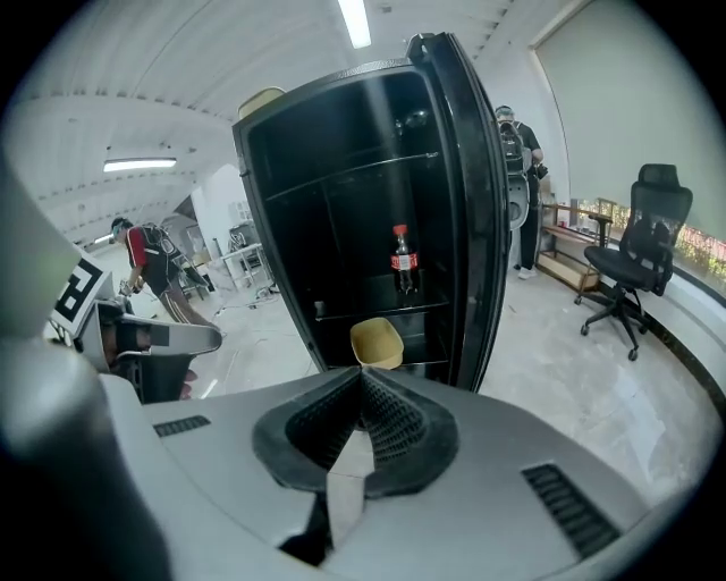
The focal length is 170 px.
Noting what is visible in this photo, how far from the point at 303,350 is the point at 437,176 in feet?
4.095

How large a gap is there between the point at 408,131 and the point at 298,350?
51.64 inches

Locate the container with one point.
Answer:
(377, 344)

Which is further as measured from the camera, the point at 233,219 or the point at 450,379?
the point at 233,219

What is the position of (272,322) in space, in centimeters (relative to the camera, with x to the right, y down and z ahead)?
(-92.8, 35.8, 160.2)

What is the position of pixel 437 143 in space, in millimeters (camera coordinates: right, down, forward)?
(104, -205, 191)

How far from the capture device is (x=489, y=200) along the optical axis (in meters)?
0.170

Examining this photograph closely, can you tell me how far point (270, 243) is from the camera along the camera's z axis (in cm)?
28.5

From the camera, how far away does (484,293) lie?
226mm

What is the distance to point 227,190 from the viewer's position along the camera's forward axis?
2.928 meters

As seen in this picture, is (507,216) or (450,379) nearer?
(507,216)

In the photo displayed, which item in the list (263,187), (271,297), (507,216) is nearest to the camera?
(507,216)

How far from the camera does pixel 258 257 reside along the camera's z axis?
3.112 metres

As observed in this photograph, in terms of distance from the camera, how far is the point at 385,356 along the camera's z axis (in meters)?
0.389

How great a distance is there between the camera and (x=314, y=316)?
380 millimetres

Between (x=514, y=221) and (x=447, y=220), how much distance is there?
5.741ft

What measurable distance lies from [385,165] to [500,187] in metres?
0.163

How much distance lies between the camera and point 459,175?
0.182m
